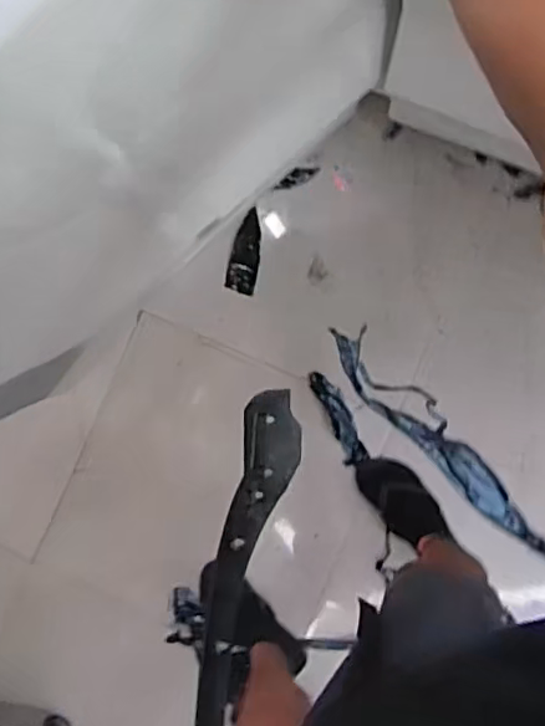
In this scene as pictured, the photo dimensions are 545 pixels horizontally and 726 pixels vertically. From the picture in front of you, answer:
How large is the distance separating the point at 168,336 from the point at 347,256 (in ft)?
1.414

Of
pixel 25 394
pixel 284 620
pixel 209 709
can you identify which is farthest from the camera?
pixel 284 620

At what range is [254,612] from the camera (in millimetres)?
1460

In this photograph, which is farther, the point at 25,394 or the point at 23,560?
the point at 23,560

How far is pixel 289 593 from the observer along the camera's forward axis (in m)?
1.520

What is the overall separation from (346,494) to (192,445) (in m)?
0.374

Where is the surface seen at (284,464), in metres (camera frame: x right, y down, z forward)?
(0.018, 0.157, 1.108)

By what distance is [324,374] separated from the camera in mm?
1535

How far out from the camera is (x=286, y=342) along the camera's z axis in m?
1.579

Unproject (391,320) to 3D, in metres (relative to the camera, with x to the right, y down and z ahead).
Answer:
(0.254, -0.092, 1.540)

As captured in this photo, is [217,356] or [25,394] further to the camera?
[217,356]

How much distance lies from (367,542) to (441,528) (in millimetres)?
151

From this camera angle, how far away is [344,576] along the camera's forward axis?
4.899 feet

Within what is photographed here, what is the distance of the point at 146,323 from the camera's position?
158.1 cm

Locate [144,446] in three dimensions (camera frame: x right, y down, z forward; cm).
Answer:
(-29.3, 19.3, 163.8)

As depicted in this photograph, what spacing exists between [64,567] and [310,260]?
897 mm

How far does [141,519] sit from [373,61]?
112.4 cm

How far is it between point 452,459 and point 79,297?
2.930 feet

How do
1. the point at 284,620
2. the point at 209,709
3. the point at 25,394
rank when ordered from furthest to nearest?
the point at 284,620
the point at 25,394
the point at 209,709

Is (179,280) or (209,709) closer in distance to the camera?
(209,709)

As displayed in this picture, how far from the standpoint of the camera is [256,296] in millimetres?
1573

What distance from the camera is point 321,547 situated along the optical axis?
1.516m

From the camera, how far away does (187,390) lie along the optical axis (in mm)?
1618
